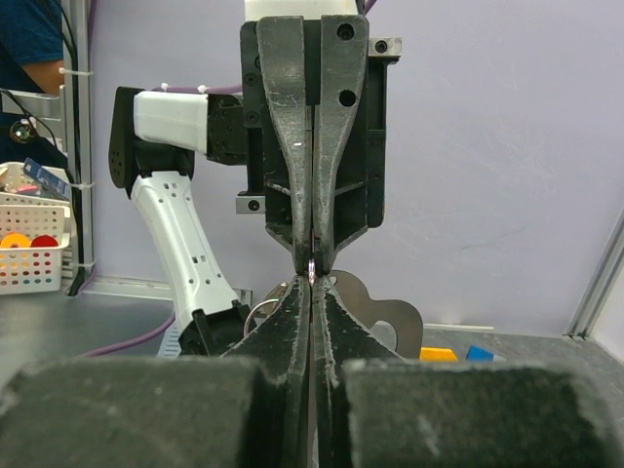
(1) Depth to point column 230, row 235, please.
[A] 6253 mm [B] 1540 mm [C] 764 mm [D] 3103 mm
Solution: C
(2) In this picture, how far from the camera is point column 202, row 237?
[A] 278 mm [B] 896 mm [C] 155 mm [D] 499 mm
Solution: D
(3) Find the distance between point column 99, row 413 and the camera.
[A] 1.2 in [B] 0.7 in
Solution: A
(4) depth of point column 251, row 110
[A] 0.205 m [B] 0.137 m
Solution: A
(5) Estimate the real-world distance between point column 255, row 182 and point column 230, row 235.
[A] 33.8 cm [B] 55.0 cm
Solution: B
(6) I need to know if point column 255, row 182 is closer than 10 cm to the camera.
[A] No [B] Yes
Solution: A
